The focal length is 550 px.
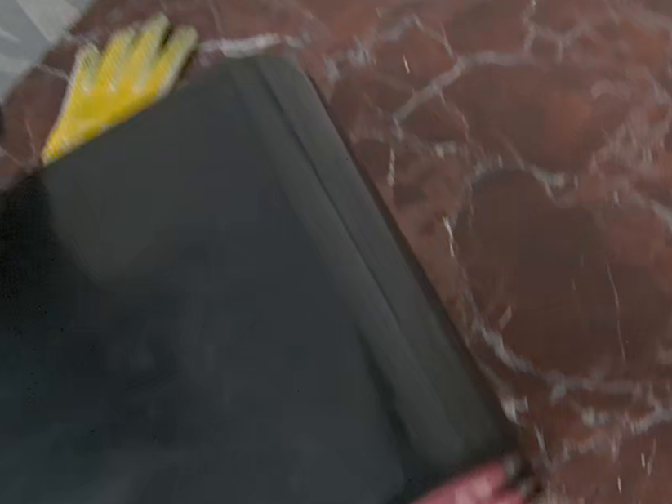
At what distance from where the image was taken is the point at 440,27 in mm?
486

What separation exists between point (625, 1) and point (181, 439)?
0.446 metres

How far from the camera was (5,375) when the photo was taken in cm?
22.0

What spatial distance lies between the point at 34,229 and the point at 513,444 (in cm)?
19.9

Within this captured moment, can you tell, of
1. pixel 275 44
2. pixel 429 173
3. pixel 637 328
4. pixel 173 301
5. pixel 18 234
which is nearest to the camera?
pixel 173 301

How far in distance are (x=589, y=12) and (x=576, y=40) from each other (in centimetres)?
3.1

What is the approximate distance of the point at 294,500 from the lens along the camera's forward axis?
0.526 feet

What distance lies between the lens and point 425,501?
0.153 metres

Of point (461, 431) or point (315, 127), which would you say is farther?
point (315, 127)

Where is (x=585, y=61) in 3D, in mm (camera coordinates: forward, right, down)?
(409, 199, -143)

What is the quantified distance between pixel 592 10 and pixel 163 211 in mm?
383

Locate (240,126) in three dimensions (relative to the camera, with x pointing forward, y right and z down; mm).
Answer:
(237, -35, -46)

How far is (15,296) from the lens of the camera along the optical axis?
237 millimetres

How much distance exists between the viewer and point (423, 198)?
16.17 inches

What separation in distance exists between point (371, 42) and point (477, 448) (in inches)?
16.57

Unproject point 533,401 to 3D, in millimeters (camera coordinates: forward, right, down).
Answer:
(314, 120, 85)

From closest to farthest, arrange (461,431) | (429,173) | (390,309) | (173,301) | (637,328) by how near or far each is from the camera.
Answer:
1. (461,431)
2. (390,309)
3. (173,301)
4. (637,328)
5. (429,173)

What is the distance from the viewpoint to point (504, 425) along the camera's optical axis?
0.535 feet

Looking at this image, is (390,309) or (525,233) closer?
(390,309)

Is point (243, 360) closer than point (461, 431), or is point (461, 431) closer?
point (461, 431)

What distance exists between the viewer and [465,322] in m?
0.354

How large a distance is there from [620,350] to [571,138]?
15.8 centimetres

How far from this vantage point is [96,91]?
0.601 m
